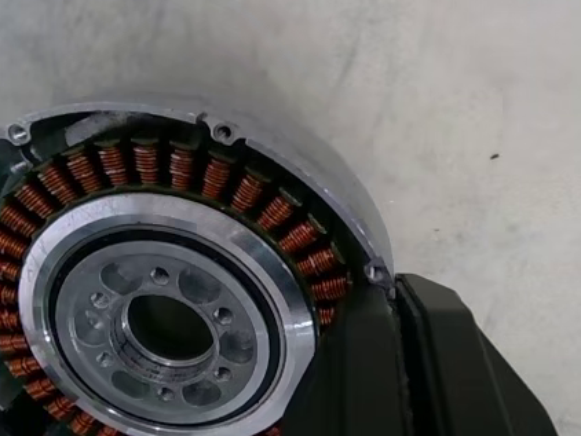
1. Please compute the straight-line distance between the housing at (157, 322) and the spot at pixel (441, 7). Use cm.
8.3 cm.
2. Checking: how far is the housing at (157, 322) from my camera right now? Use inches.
4.4 in.
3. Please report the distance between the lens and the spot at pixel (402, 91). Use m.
0.106 m.
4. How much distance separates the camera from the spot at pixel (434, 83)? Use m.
0.105 m.
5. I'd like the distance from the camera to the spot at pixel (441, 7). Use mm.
100 mm.
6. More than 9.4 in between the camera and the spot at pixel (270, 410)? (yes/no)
No.
